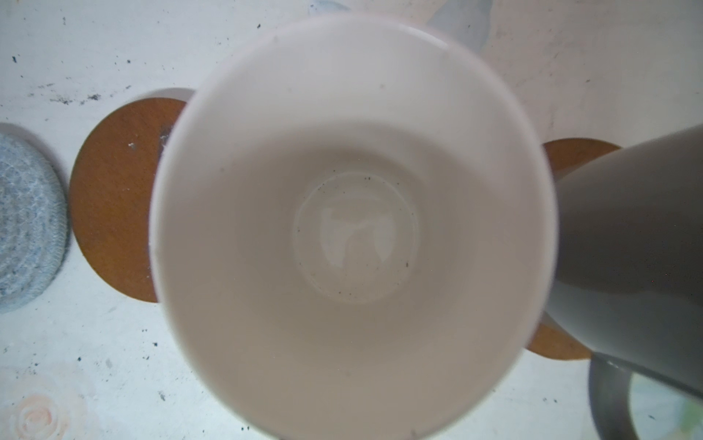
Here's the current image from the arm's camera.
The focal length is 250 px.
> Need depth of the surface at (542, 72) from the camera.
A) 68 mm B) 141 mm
B
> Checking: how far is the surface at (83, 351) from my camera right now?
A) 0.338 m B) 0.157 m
B
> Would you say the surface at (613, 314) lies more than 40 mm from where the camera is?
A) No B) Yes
B
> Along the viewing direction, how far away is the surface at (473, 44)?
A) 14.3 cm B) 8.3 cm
A
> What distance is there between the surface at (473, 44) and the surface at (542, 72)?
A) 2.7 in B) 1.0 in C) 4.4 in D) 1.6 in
D
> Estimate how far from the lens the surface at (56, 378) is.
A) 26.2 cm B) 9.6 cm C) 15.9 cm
C
